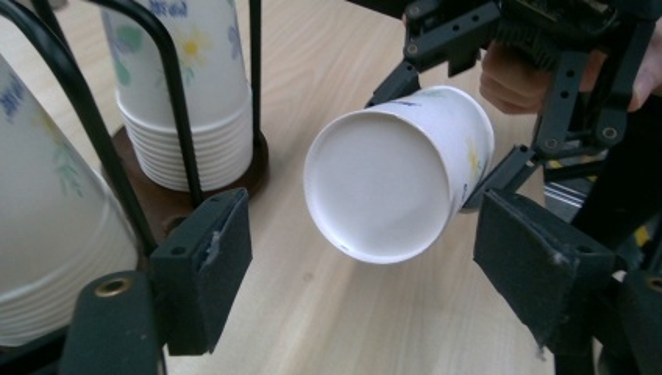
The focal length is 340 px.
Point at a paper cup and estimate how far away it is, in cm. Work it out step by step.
Position in the image: (398, 160)
Opposite edges: (379, 105), (426, 248)
Size in pixels = √((426 - 379)² + (248 - 105)²) = 151 px
True size ≈ 4.8 cm
Distance = focal length × true size / size in pixels = 340 × 4.8 / 151 = 10.8 cm
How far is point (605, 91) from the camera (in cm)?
14.7
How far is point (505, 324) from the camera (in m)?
0.207
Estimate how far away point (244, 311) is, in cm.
18.4
